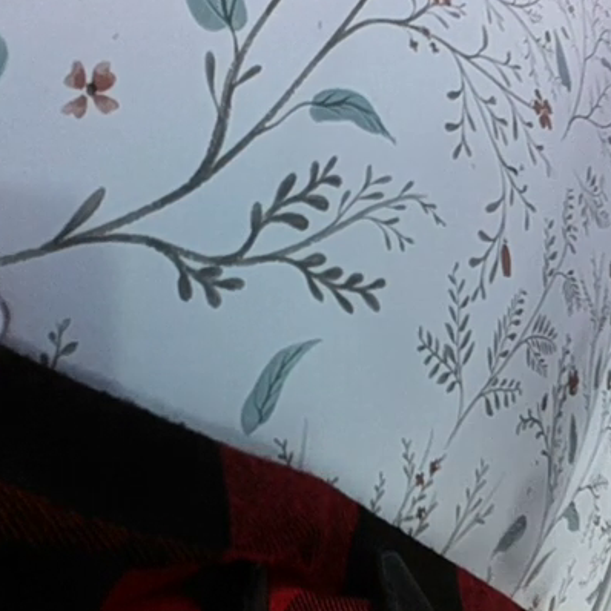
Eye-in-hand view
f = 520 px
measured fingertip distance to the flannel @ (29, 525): 5.6 centimetres
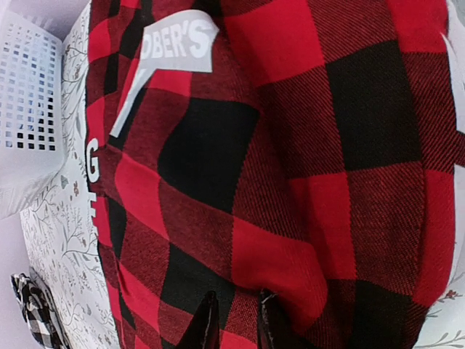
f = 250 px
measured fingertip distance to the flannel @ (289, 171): 5.7 centimetres
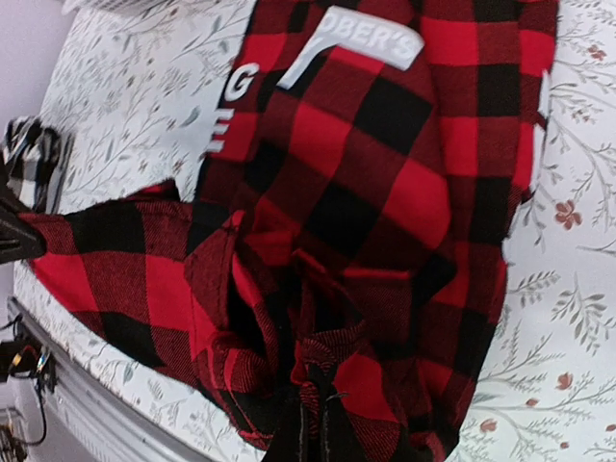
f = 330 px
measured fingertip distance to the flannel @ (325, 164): 14.1 centimetres
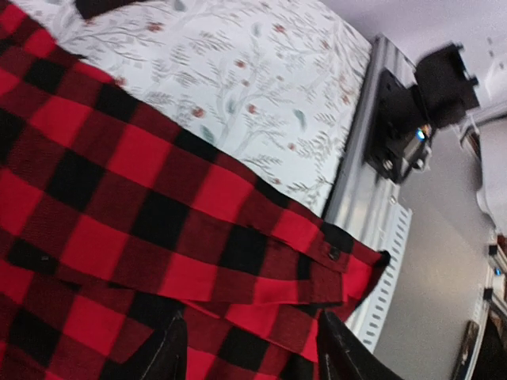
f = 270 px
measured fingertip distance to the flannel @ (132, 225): 13.1 centimetres
